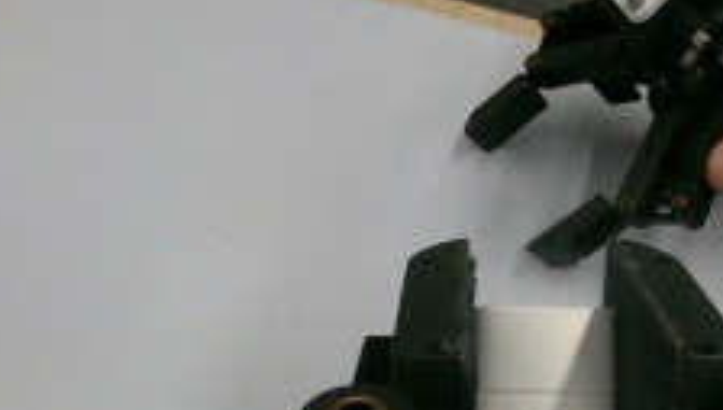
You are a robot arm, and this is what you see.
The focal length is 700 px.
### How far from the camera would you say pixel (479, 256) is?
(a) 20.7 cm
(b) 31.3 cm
(b)

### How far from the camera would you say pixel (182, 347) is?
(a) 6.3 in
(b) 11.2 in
(b)

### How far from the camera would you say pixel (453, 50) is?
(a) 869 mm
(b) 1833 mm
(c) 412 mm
(c)

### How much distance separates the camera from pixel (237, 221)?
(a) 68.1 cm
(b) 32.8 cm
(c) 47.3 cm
(b)

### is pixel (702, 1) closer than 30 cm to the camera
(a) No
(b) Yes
(b)

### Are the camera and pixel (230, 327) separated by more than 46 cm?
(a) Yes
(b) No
(b)

